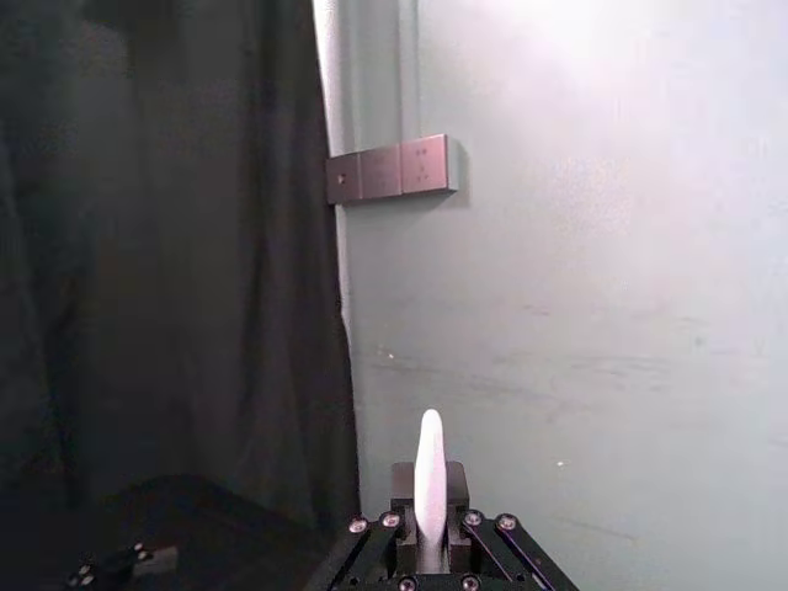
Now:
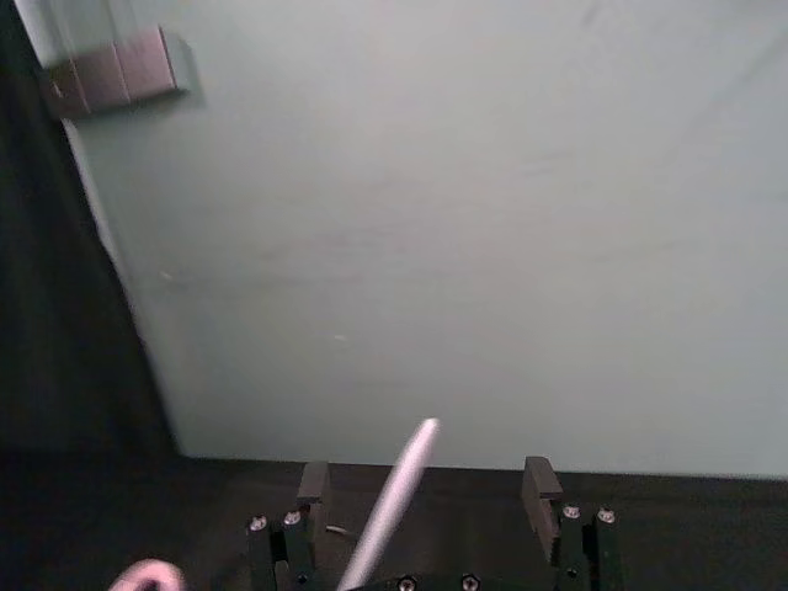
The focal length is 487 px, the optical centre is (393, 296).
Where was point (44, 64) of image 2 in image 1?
[335, 156]
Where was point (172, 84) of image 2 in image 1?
[445, 184]
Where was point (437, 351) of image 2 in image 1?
[684, 516]
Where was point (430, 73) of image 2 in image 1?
[739, 207]
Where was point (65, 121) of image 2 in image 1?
[338, 206]
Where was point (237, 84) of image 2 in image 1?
[506, 191]
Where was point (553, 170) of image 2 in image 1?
out of view
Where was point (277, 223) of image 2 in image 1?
[518, 331]
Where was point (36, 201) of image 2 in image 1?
[300, 270]
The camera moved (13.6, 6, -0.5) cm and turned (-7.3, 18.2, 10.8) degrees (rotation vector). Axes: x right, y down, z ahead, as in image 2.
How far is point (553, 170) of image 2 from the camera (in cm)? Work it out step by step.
Match in image 1: out of view, so can't triangulate
Depth ≈ 65.7 cm
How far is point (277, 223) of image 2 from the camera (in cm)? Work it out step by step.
Match in image 1: (518, 331)
Lens distortion: small
Without the rotation = (518, 331) rotated by (7.3, -18.2, -10.8) degrees = (360, 260)
Disparity in x = 360 − 277 = 83 px
Pixels from centre = 360 − 393 = -33 px
Depth = (focal length × move right − pixels from centre × move ahead) / disparity = (487 × 13.6 − (-33) × (-0.5)) / 83 = (6623.2 − 16.5) / 83 = 6606.7 / 83 = 79.6 cm
